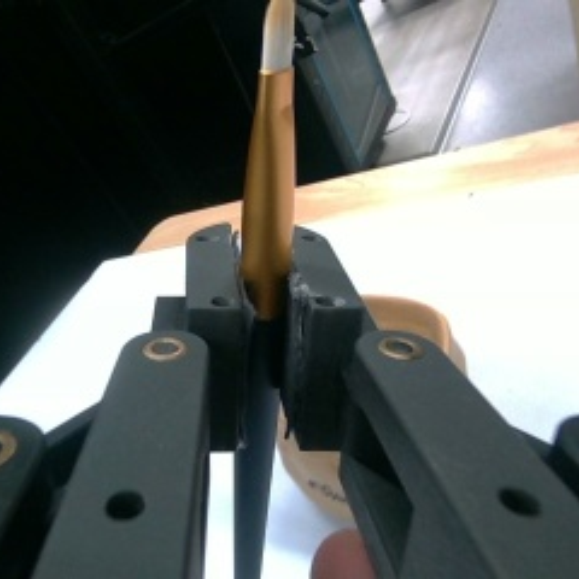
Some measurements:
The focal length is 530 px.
Q1. Report the longest visible dimension of the gold ferrule.
A1. About 0.042 meters.

Q2. Depth reading at the gold ferrule?
A2. About 0.092 meters.

